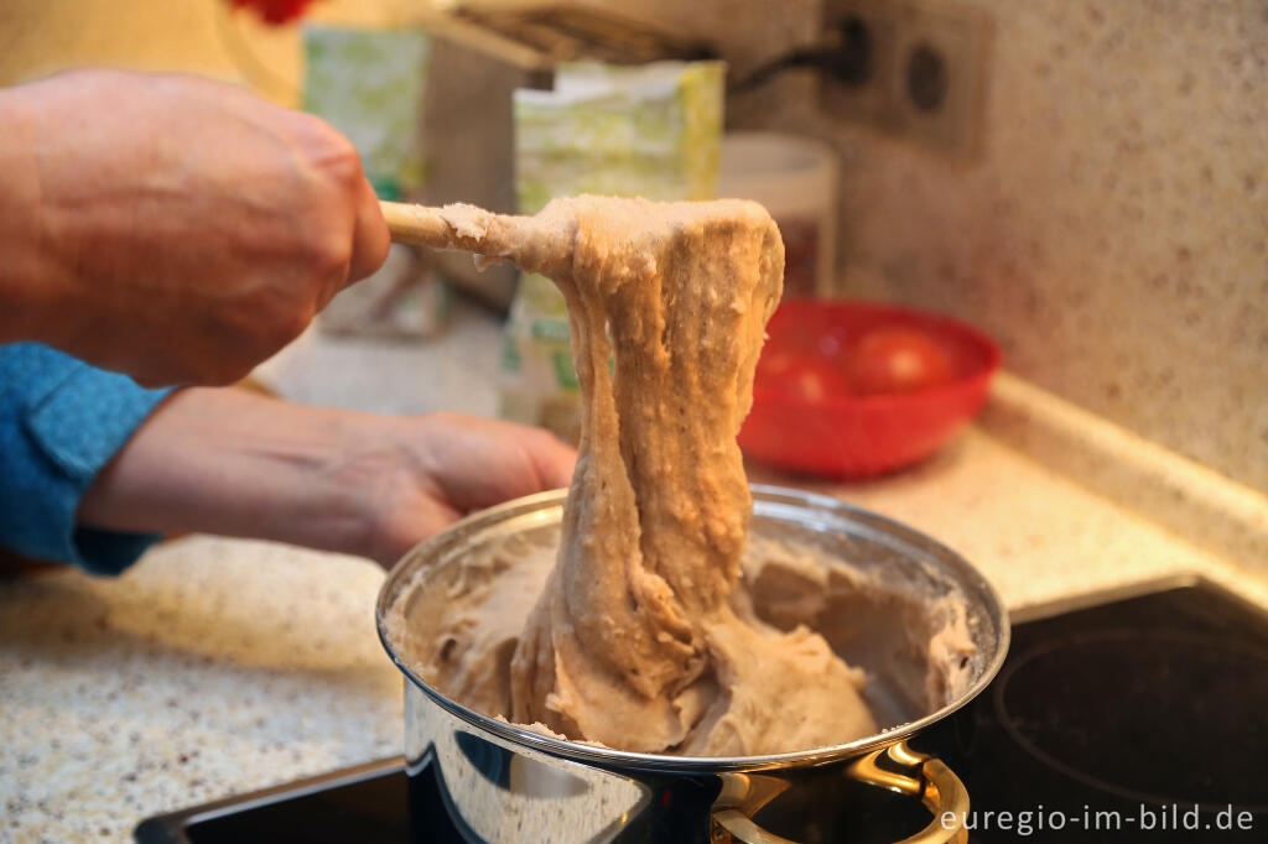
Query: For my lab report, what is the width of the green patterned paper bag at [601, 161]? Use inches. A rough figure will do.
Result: roughly 4 in
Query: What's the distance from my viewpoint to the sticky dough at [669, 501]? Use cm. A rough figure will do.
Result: roughly 71 cm
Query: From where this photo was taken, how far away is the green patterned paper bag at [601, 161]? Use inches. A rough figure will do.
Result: roughly 38 in
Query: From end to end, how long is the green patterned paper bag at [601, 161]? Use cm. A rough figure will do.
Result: roughly 19 cm
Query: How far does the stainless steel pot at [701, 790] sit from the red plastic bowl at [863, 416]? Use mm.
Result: roughly 398 mm
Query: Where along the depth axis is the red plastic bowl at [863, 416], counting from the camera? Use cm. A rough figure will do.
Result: roughly 96 cm
